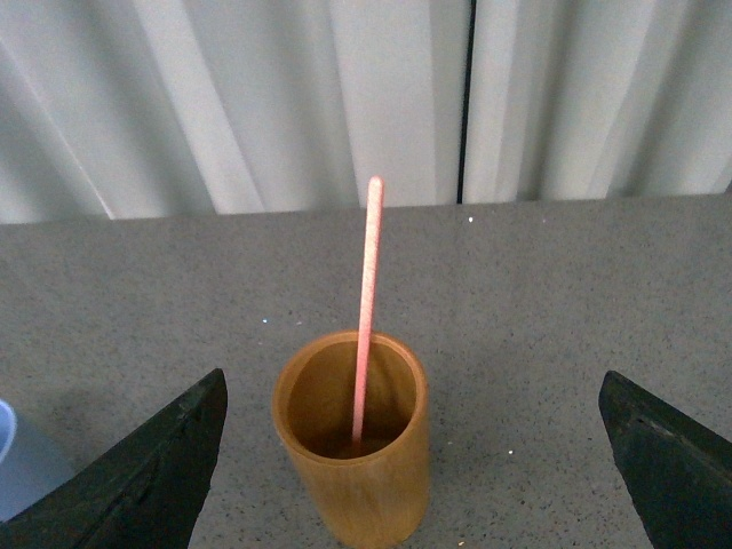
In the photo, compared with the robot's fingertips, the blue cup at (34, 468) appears lower.
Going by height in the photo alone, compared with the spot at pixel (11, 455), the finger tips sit higher.
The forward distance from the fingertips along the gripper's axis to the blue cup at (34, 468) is 10.9 cm.
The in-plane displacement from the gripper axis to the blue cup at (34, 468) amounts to 21.7 cm left and 17.4 cm down.
